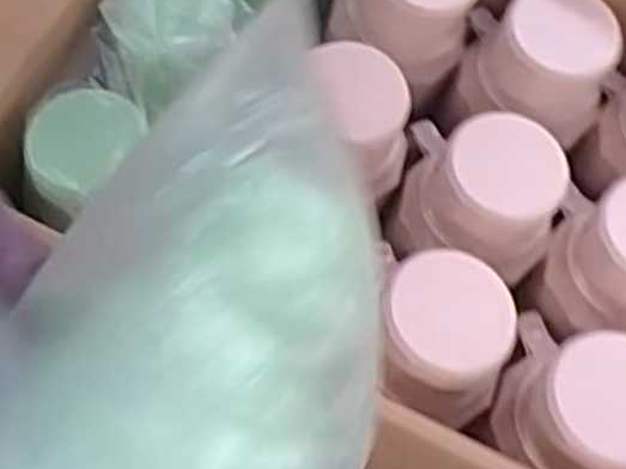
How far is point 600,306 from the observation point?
0.744 m

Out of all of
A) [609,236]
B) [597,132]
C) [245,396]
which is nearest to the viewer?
[245,396]

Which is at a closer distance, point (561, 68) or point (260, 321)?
point (260, 321)

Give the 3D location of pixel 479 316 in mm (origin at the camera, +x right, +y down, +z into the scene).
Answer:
(111, 54, 644)

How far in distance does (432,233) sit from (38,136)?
315 mm

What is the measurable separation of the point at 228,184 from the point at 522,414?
1.419 feet

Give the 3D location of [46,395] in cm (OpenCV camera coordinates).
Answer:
(-9.8, 5.9, 34.2)

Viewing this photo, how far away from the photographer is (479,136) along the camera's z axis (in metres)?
0.722

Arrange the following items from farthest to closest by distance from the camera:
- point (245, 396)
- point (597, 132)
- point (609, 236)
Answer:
point (597, 132) > point (609, 236) > point (245, 396)

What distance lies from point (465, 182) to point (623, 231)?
0.392 ft

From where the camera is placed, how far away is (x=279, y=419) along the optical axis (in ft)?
1.100

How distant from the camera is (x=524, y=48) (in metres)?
0.764

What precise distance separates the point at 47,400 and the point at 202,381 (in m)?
0.059

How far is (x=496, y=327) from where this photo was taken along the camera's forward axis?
64.2 centimetres

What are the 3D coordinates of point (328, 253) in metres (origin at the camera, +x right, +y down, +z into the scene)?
(0.006, 0.007, 0.356)

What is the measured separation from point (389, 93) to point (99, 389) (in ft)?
1.456

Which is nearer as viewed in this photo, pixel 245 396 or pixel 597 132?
pixel 245 396

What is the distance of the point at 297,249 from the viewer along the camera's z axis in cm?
35.1

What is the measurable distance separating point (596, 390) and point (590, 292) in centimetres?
11.7

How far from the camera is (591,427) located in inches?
25.20

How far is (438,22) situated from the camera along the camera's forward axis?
2.557 feet

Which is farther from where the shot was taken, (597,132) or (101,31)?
(597,132)

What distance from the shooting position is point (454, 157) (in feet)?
2.390
